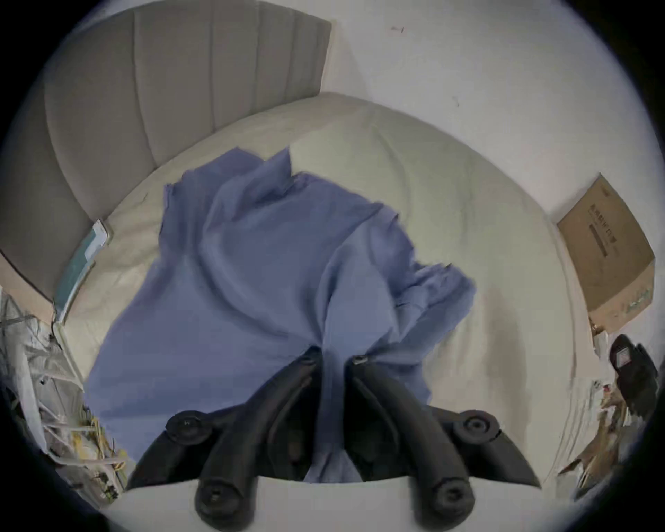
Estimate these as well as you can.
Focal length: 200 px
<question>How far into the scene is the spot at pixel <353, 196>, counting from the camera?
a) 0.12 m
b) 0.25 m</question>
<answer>b)</answer>
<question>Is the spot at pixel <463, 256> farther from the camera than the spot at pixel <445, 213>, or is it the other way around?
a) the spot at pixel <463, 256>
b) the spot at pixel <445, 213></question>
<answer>b)</answer>
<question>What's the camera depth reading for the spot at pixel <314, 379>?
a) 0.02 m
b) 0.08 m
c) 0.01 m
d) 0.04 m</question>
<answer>b)</answer>
